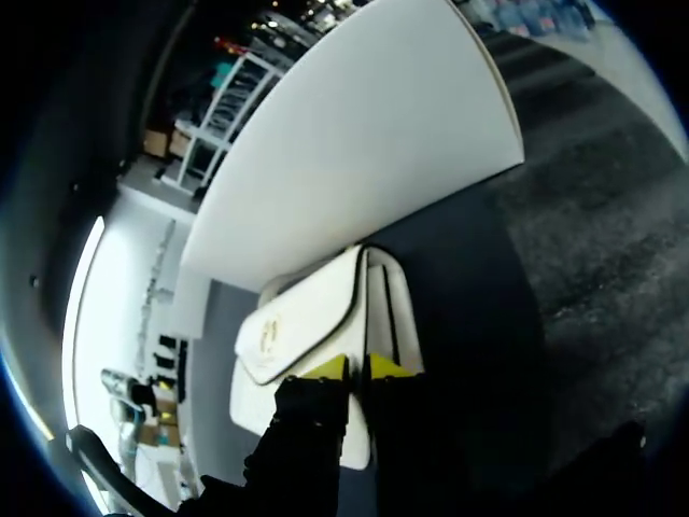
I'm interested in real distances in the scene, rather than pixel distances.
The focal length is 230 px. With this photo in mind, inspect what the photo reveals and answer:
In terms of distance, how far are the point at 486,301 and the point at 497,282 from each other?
0.53 inches

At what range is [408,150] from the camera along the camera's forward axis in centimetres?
13.6

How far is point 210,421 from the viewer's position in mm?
434

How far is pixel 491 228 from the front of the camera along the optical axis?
0.134 meters

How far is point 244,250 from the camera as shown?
0.231 m

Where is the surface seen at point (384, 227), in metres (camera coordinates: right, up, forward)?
(0.026, 0.036, 0.206)

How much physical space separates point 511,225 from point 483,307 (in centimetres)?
5.7

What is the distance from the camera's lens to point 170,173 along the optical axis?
242.9 cm

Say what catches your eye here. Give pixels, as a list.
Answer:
- bag (307, 324)

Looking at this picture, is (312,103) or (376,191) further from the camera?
(376,191)

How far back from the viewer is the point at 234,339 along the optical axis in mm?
404

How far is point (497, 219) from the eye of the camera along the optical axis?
0.131 meters

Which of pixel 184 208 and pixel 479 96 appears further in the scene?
pixel 184 208

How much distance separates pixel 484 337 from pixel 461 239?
6.9 centimetres

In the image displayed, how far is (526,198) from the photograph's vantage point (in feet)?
0.387

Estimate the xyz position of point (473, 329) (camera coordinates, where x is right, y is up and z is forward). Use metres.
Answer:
(0.072, -0.038, 0.123)

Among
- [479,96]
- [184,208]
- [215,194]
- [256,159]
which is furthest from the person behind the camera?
[184,208]

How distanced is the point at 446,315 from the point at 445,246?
0.050 meters
